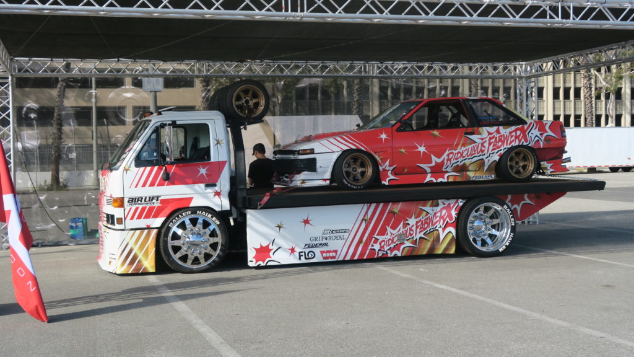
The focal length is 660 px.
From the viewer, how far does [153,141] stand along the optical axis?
9.06 m

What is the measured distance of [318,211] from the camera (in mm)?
9500

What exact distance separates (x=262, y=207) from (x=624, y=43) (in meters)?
8.67

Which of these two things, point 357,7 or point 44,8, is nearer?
point 44,8

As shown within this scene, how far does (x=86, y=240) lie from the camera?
13.5 m

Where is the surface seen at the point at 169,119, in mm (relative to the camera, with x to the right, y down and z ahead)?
(-2050, -812, 9180)

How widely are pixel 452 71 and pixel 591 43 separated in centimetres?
377

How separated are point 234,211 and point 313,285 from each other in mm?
1845

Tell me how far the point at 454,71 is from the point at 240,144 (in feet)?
27.4

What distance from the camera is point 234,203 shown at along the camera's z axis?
373 inches

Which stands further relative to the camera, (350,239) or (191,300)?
(350,239)

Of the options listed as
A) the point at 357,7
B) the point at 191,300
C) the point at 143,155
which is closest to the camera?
the point at 191,300

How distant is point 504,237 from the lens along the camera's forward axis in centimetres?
1033

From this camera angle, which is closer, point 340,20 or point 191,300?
point 191,300

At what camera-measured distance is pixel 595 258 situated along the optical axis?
32.9ft

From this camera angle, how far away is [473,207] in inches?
399

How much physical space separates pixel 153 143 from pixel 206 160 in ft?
2.48

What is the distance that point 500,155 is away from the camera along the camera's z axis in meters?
10.4

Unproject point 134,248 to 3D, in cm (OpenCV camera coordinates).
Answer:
(-249, 95, 902)

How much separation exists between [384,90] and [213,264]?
317 inches

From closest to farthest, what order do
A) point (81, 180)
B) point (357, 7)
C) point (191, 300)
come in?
point (191, 300) < point (357, 7) < point (81, 180)

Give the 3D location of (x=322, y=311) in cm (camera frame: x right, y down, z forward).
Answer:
(5, 139, 690)

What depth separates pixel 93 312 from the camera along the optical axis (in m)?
7.11
